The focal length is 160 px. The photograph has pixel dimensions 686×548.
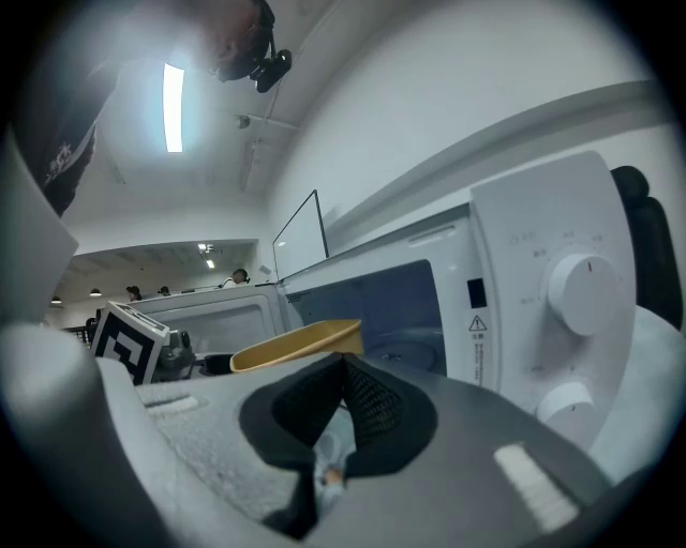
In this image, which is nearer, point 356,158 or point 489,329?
point 489,329

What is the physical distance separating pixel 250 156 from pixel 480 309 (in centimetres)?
305.7

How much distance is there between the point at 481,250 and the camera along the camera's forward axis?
0.094m

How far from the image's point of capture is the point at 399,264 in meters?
0.150

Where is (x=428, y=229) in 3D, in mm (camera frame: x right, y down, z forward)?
(73, -38, 127)

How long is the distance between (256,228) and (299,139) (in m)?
1.750

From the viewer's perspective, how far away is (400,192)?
952 mm

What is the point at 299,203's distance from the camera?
1745mm

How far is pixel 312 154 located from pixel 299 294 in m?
1.723

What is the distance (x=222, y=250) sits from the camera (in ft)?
13.929

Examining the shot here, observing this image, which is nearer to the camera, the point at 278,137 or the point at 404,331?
the point at 404,331

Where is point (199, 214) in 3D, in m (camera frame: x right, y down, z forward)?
(-2.476, -1.015, 2.158)

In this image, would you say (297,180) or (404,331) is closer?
(404,331)

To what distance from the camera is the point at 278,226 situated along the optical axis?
2.358m

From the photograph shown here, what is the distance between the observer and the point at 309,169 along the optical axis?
1.524 m

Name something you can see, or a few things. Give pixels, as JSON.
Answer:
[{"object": "open white microwave", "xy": [536, 290]}]

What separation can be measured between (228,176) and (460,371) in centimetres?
359.3

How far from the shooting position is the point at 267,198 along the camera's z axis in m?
2.730
